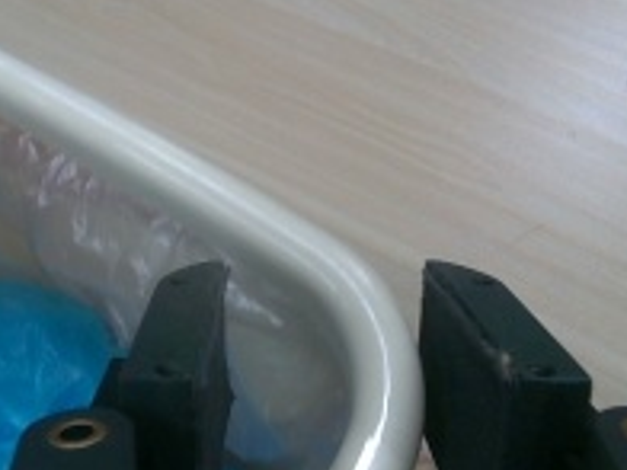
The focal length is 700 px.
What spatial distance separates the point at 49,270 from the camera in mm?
148

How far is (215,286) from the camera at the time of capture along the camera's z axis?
94 mm

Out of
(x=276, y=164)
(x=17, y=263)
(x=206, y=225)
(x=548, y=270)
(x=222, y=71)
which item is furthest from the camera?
(x=222, y=71)

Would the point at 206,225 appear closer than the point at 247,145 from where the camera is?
Yes

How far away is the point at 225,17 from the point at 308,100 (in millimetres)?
79

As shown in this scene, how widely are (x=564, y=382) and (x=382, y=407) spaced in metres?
0.025

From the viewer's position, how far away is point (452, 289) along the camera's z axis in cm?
9.2

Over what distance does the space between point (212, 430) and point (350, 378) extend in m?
0.024

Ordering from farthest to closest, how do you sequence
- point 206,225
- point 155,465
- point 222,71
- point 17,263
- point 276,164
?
point 222,71 > point 276,164 > point 17,263 > point 206,225 > point 155,465

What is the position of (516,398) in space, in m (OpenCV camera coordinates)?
(0.021, 0.017, 0.073)

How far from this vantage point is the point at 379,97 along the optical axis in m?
0.338

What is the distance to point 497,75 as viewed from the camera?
1.134ft

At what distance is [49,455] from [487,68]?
0.323 meters

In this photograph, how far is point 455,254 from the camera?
28.4 cm

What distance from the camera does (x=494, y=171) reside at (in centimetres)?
31.0

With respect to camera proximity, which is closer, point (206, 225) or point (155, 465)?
point (155, 465)

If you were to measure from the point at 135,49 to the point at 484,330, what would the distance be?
321mm

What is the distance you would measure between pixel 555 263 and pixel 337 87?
132mm

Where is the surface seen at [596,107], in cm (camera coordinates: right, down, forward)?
(12.9, -5.8, 33.3)

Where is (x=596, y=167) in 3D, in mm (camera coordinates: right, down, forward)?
(121, -28, 311)

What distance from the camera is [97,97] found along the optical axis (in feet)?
1.116

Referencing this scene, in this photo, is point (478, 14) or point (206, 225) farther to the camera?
point (478, 14)

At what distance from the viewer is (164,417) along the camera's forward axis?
0.229 ft
